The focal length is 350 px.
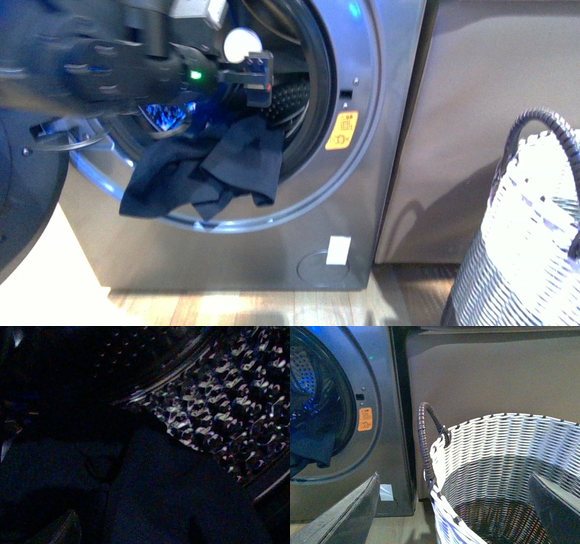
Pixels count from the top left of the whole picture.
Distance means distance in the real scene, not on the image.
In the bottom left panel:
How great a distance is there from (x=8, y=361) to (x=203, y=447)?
0.906 ft

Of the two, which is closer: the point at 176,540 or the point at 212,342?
the point at 176,540

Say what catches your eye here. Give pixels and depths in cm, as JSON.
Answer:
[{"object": "perforated drum", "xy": [249, 393], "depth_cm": 44.1}]

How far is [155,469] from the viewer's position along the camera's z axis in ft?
0.86

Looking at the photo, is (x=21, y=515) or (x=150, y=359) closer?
(x=21, y=515)

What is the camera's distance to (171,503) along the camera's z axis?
23.5 centimetres

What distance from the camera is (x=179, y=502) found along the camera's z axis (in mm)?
237

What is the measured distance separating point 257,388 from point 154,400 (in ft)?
0.58

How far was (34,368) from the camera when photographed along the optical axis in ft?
1.67

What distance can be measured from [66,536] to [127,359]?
18.97 inches

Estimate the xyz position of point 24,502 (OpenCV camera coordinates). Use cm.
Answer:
(-10.0, 5.6, 30.5)

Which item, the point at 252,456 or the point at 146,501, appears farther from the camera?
the point at 252,456

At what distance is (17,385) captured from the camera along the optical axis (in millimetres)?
511

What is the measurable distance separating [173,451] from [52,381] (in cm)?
29.8

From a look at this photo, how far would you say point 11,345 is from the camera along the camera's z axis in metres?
0.47

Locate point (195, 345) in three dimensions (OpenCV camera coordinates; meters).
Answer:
(0.080, -0.138, 0.551)

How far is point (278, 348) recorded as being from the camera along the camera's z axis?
1.379 feet

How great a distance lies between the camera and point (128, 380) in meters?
0.57
